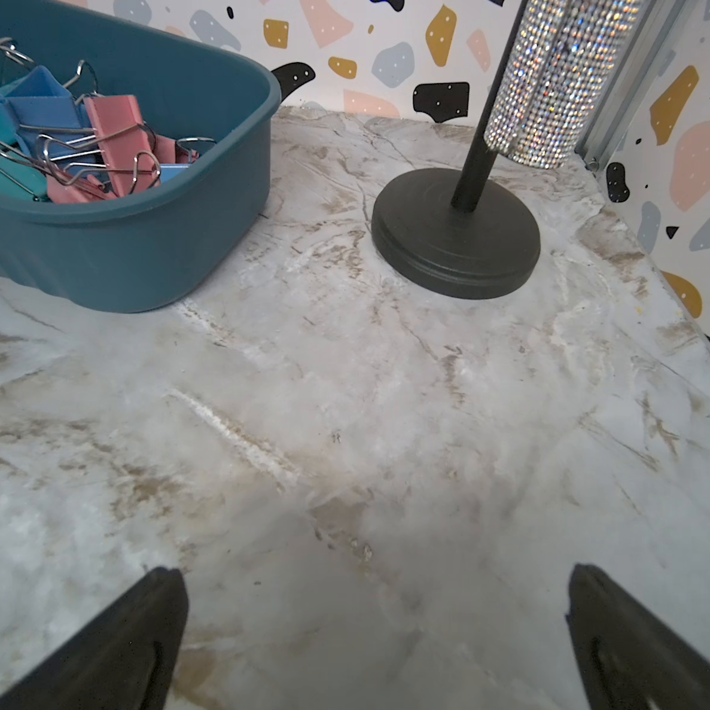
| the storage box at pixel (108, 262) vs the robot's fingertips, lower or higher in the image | higher |
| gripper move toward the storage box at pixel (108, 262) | 11.3 centimetres left; 4.5 centimetres up; 10.3 centimetres forward |
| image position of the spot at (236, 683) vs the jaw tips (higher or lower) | lower |
